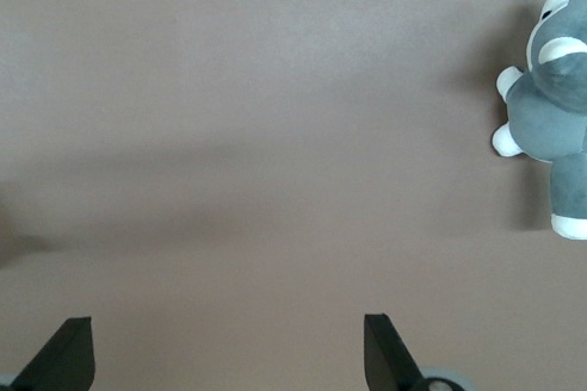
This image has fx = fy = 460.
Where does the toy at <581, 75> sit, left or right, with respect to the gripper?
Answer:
Right.
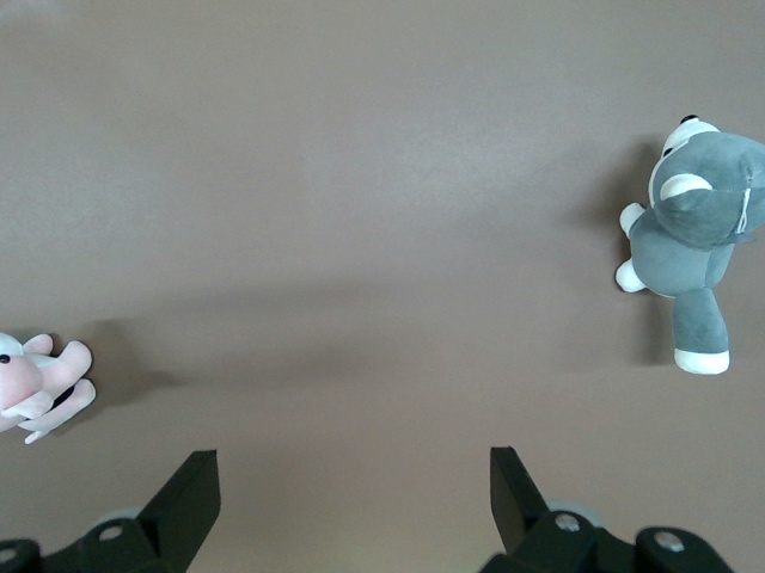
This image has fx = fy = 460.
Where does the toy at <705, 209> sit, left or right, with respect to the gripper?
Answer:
Right.
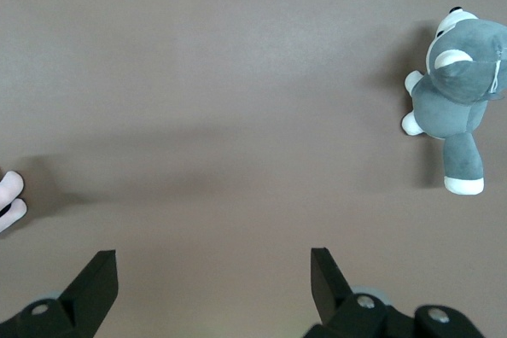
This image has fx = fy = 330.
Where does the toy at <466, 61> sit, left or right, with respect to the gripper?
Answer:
Right.
